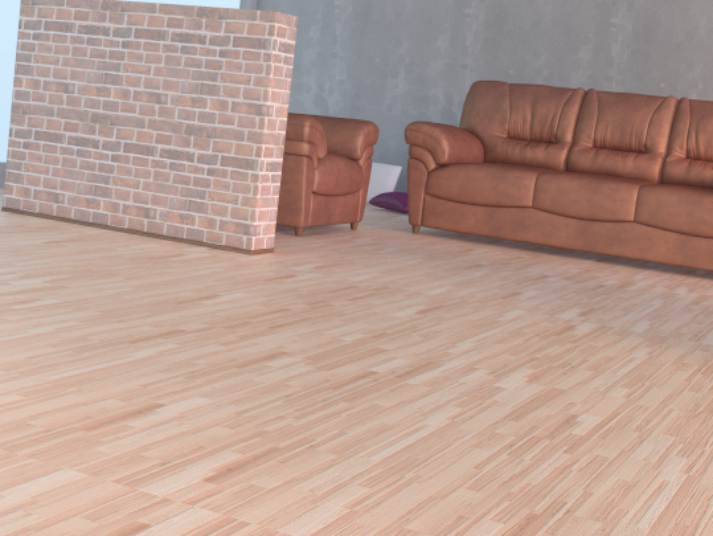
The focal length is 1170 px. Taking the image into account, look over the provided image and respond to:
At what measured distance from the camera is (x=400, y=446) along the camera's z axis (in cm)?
242

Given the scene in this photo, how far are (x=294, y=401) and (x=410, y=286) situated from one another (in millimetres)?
2071

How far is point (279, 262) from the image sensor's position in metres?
4.96

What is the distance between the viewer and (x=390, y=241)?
629 centimetres

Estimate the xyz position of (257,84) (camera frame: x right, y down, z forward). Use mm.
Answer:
(-430, -796, 5036)

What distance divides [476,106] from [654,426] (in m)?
4.74

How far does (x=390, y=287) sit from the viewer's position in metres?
4.61

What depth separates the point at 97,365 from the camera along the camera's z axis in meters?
2.80

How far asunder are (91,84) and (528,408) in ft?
10.6

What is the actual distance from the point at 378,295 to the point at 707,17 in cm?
440

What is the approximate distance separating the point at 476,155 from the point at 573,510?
203 inches

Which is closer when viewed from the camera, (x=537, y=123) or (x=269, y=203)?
(x=269, y=203)

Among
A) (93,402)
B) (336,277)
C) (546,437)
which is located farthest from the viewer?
(336,277)

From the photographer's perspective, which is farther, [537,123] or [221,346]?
[537,123]

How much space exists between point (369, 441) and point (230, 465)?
37cm

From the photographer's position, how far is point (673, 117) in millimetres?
6956

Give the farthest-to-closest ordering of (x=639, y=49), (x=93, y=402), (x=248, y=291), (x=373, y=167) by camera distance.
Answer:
(x=373, y=167) > (x=639, y=49) > (x=248, y=291) > (x=93, y=402)

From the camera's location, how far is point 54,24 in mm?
5465

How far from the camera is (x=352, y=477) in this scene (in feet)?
7.18

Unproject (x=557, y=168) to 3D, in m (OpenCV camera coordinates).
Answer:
(1.21, -0.60, 7.08)

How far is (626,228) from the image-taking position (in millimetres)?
6334

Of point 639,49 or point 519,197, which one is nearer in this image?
point 519,197

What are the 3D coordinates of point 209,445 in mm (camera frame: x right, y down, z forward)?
(-284, 341, 2275)
